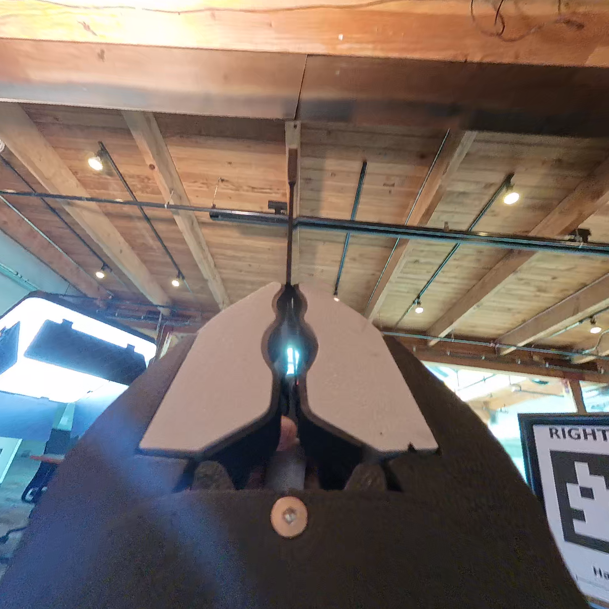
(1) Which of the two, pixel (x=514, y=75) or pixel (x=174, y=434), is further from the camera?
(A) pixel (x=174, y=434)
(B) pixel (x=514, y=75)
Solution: B
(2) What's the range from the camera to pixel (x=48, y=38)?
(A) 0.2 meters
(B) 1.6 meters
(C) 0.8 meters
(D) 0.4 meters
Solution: B
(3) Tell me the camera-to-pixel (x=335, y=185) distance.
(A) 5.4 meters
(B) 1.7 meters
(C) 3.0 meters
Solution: C
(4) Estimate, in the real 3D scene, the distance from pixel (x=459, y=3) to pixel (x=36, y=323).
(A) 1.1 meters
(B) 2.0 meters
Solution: B
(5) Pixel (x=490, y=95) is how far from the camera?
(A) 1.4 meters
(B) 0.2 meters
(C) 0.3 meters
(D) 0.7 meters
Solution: A
